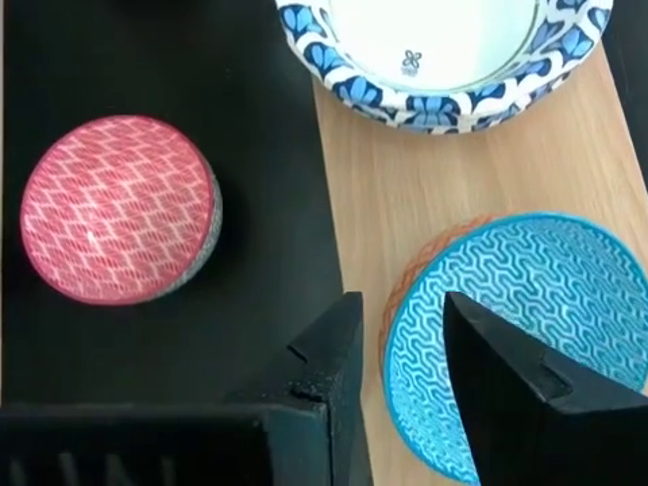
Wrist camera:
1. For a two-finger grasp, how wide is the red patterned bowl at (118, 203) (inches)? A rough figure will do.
Around 5in across.
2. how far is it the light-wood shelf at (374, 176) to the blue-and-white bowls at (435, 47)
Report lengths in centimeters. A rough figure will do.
roughly 9cm
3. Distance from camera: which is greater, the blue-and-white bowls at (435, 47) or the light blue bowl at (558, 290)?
The blue-and-white bowls is further.
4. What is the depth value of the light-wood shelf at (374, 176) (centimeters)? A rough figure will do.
About 27cm.
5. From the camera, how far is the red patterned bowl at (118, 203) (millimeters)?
Roughly 314mm.
